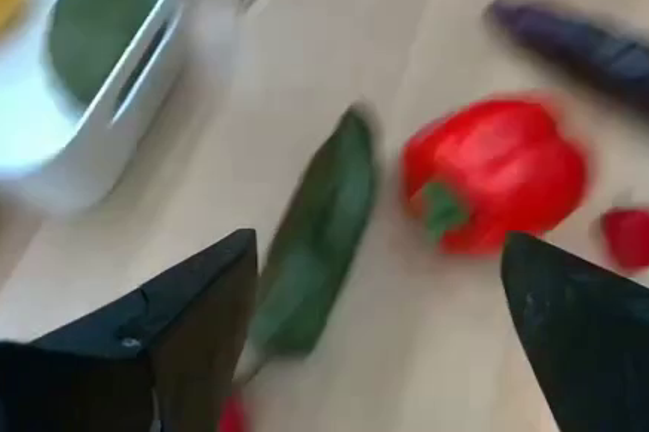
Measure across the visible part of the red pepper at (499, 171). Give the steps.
Real span ≈ 8.0 cm
Endpoints: (413, 213), (568, 139)
Span in the image = √((568 - 413)² + (213 - 139)²) = 172 px
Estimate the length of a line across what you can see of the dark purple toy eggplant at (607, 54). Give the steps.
Real span ≈ 3.7 cm
Endpoints: (593, 87), (618, 32)
Span in the image = √((618 - 593)² + (87 - 32)²) = 60 px
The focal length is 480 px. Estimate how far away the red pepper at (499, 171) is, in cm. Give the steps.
Distance = focal length × real span / span in the image = 480 × 8.0 / 172 = 22.3 cm
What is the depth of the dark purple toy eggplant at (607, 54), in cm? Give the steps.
Distance = focal length × real span / span in the image = 480 × 3.7 / 60 = 29.6 cm
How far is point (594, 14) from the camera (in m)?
0.357
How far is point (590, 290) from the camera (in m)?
0.076
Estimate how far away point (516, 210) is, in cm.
21.3
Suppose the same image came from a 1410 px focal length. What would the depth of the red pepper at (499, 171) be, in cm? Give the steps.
Distance = focal length × real span / span in the image = 1410 × 8.0 / 172 = 65.6 cm
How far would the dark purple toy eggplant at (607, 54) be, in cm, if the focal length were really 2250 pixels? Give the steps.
Distance = focal length × real span / span in the image = 2250 × 3.7 / 60 = 138.8 cm
